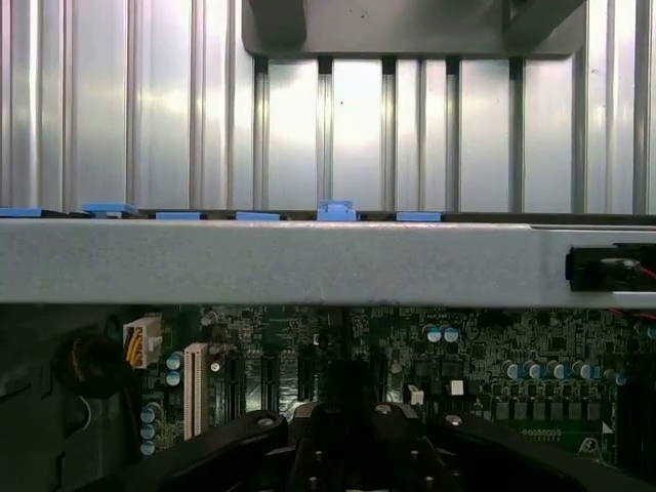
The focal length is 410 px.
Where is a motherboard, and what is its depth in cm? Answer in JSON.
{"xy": [543, 373], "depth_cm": 22.9}
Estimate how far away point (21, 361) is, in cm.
15.0
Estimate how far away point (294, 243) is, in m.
0.08
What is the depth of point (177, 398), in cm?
22.7
